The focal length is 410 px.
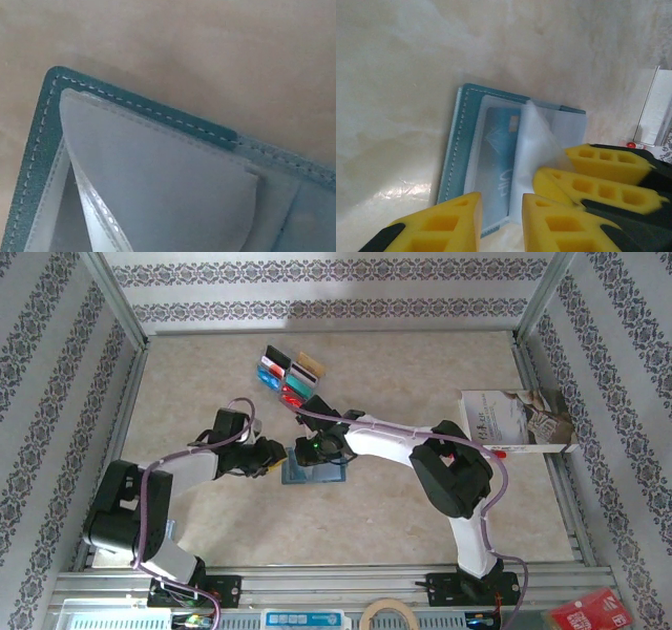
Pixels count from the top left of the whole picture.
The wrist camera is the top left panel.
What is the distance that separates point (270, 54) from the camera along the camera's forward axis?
0.346 ft

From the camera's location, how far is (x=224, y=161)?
4.13 inches

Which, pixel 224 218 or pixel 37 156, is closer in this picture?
pixel 224 218

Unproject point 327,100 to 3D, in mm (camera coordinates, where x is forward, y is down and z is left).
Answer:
(101, -6, -39)

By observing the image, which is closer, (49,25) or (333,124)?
(333,124)

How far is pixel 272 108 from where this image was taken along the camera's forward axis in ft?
0.346

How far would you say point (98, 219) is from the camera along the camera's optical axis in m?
0.112

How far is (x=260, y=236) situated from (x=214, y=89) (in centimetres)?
4.0

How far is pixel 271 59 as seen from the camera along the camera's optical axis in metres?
0.105

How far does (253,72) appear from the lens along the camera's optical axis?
107mm

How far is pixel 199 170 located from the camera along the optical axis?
4.17 inches

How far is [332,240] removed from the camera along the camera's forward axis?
0.317 ft

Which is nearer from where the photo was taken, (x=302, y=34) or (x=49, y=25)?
(x=302, y=34)

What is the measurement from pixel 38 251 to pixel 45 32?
0.070 m

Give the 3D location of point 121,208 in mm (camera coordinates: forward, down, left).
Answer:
(111, 23, 13)

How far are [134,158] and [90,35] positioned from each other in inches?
1.56

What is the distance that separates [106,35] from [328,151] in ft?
0.226

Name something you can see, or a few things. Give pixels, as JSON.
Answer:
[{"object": "lifted clear sleeve leaf", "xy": [163, 188]}]
